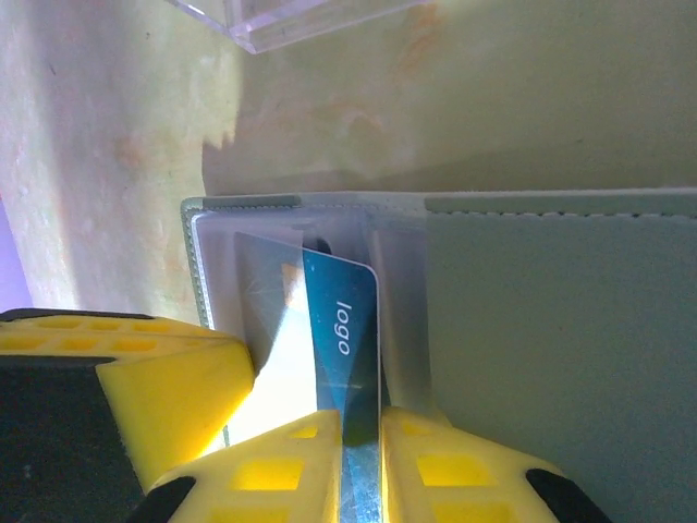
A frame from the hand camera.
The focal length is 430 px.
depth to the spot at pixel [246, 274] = 0.114 meters
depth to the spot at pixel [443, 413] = 0.086 meters
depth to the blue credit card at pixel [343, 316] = 0.089 meters
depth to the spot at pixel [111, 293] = 0.254 meters
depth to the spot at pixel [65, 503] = 0.088 meters
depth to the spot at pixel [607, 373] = 0.061 meters
